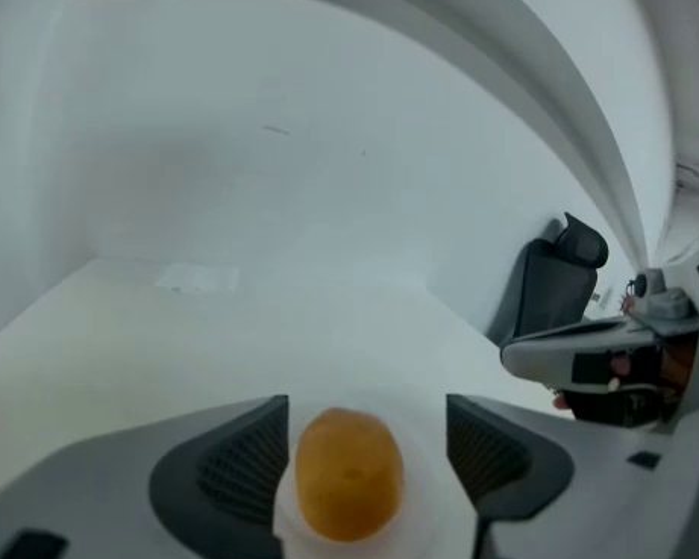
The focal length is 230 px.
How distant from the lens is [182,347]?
24.2cm

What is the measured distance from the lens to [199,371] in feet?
0.722

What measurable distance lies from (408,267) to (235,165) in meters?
0.446

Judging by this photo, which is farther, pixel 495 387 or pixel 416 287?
pixel 416 287

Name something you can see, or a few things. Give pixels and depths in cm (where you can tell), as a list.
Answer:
- black office chair [557, 277]: 70.5 cm
- small white plate [375, 558]

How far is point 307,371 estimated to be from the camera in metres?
0.263

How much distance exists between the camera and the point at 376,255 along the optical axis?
53.4 cm

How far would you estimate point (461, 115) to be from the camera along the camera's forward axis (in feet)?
1.449

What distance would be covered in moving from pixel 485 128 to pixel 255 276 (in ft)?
2.164

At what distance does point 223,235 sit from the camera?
1.378ft

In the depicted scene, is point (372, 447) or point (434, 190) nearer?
point (372, 447)

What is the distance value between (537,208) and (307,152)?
0.779m

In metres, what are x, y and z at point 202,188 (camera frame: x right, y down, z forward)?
(-0.272, -0.166, 0.376)

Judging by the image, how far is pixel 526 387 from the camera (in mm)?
296

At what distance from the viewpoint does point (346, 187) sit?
450 millimetres

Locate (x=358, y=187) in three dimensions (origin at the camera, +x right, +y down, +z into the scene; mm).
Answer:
(16, -192, 456)

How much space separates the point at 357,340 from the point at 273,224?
27.5 centimetres

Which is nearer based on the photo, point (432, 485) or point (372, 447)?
point (372, 447)
